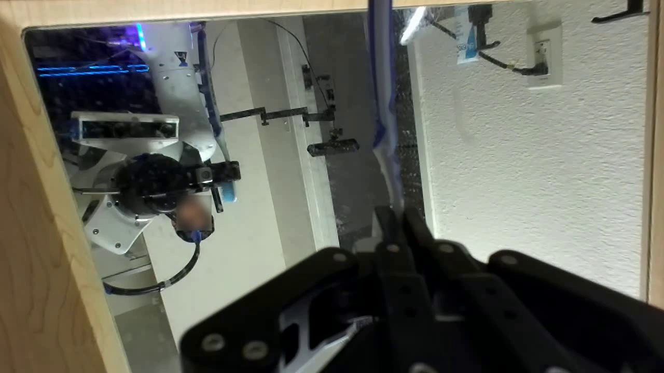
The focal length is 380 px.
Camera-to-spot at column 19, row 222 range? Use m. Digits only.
0.209

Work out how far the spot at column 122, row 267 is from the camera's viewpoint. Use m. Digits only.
2.344

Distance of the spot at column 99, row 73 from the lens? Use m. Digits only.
1.157

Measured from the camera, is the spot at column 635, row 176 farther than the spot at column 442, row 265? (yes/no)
yes

